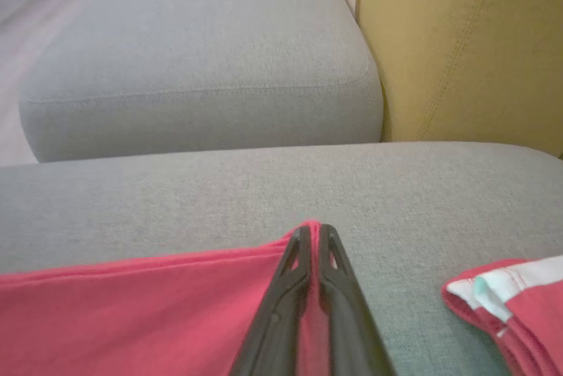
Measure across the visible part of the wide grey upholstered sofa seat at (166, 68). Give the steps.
True span ≈ 50.5 cm
Endpoints: (28, 77), (371, 57)
Span in the image = √((371 - 28)² + (77 - 57)²) = 344 px
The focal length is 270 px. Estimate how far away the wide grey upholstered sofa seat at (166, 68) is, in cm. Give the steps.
Depth = focal length × true span / span in the image = 270 × 50.5 / 344 = 39.6 cm
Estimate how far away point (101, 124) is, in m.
0.370
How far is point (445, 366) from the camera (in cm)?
14.8
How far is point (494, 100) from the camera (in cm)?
34.5
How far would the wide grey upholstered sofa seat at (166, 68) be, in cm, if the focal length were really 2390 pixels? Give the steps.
Depth = focal length × true span / span in the image = 2390 × 50.5 / 344 = 350.9 cm
